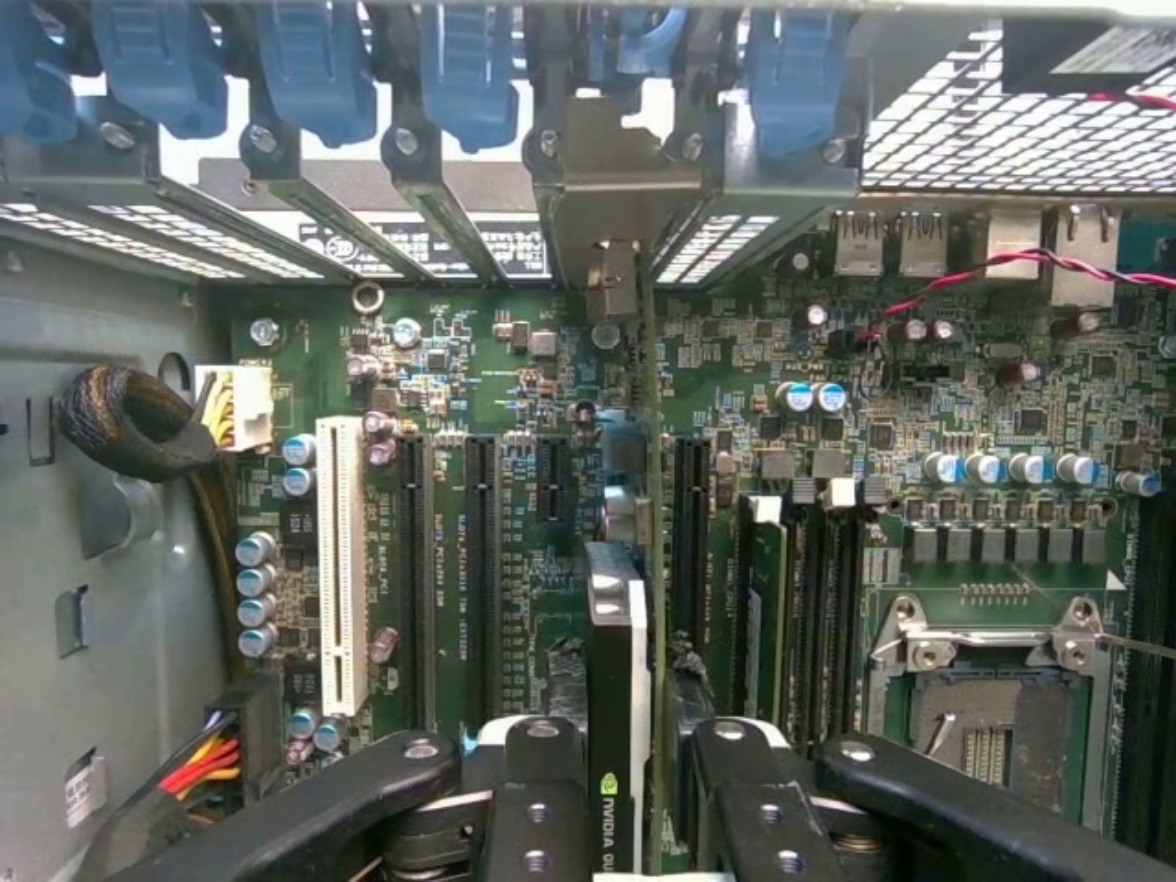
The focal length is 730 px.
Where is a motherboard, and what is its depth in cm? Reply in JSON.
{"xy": [884, 509], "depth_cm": 21.9}
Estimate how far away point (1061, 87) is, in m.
0.086
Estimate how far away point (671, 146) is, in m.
0.103
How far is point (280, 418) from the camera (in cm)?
21.3
